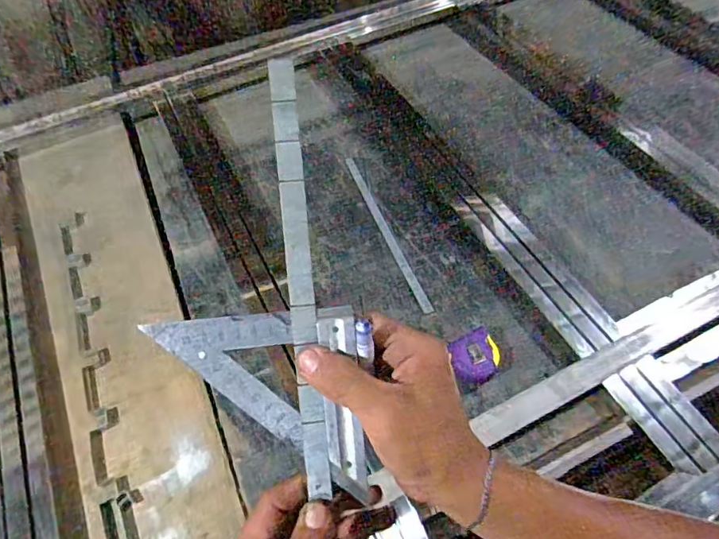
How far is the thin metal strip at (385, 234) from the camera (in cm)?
89.8
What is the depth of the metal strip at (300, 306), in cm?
30.5
